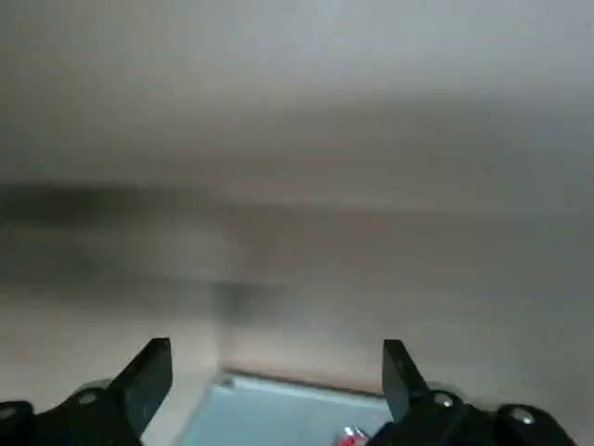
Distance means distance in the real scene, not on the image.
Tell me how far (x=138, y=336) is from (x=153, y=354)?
0.220 meters

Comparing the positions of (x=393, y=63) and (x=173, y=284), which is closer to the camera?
(x=393, y=63)

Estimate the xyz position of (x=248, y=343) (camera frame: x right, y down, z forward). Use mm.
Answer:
(-41, 93, 291)

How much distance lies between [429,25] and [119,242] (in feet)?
0.836

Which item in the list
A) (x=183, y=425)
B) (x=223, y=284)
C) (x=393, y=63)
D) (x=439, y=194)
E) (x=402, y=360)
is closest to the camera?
(x=402, y=360)

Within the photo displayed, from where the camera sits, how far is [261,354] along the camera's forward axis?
11.53 inches

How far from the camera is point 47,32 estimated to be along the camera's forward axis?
225mm

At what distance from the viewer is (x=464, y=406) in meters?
0.094

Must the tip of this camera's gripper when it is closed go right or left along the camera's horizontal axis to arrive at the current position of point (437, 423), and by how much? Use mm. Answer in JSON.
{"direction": "right", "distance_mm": 42}

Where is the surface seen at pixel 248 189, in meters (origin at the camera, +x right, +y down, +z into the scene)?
(-0.033, -0.026, 0.237)

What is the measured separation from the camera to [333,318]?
0.862 feet

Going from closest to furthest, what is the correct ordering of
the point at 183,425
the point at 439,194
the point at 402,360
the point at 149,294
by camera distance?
the point at 402,360
the point at 439,194
the point at 149,294
the point at 183,425

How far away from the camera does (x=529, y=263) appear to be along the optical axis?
0.215m

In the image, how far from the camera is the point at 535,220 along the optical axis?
0.204 m

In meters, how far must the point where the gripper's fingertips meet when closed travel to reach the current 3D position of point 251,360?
0.157

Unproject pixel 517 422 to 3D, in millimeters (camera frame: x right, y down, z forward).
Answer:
(53, 47, 86)

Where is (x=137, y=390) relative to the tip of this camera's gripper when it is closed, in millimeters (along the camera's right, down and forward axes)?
(-42, 0, -44)

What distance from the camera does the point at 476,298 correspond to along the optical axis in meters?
0.232

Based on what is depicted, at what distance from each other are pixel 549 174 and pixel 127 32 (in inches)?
10.02

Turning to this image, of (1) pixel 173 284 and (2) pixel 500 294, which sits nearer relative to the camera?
(2) pixel 500 294

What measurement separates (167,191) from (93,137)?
6.3 centimetres

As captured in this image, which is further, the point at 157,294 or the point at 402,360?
the point at 157,294

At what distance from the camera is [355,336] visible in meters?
0.265

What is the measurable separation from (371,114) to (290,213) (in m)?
0.079

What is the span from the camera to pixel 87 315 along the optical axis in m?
0.321

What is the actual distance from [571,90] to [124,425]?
0.745ft

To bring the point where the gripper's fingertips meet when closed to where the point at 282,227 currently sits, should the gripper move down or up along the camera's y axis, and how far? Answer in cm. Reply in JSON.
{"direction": "up", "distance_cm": 5.1}
